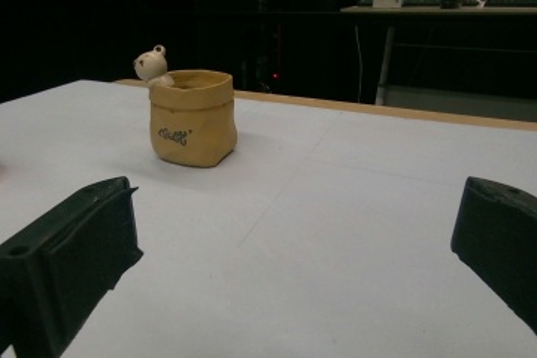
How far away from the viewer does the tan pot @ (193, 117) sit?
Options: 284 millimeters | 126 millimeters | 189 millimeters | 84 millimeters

284 millimeters

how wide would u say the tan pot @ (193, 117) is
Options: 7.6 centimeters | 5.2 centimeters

7.6 centimeters

